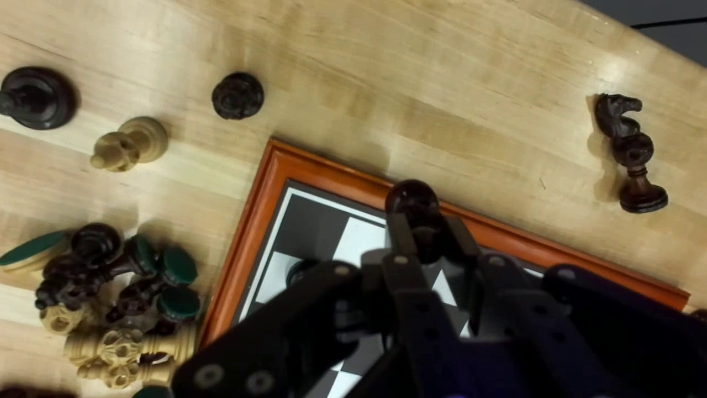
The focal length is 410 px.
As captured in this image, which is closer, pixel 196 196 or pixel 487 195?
pixel 196 196

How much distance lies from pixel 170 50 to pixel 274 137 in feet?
0.26

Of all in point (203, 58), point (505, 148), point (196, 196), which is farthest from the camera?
point (505, 148)

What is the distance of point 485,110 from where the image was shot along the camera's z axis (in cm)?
28.6

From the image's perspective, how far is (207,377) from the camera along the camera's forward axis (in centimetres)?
8.0

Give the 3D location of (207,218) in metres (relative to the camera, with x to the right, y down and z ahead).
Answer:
(-0.099, 0.013, 0.276)

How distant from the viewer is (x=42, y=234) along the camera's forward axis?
0.862ft

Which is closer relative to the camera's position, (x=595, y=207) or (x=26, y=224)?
(x=26, y=224)

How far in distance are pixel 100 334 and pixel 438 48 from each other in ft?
0.94

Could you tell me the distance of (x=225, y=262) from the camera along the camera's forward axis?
0.899 ft

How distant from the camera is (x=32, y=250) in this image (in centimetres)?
24.0

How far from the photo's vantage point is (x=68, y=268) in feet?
0.73

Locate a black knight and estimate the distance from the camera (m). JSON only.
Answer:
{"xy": [633, 152], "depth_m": 0.294}

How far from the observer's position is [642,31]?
0.941ft

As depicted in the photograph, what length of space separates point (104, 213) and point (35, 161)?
0.05 metres

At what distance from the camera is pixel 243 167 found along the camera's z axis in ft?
0.89

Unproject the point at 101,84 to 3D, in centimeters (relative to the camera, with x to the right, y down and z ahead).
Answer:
(-15.1, -6.9, 24.2)

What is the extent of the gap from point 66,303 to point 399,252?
0.757 ft
